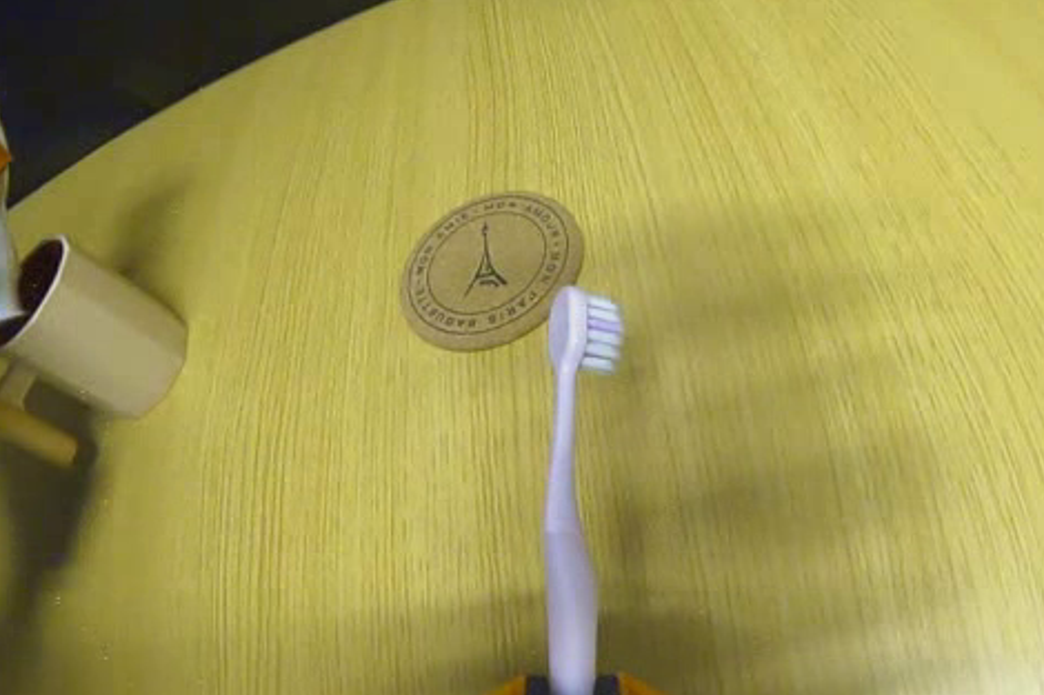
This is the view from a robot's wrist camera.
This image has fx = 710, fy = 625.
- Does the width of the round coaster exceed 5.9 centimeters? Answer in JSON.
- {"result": true}
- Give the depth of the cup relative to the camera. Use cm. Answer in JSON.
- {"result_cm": 32}
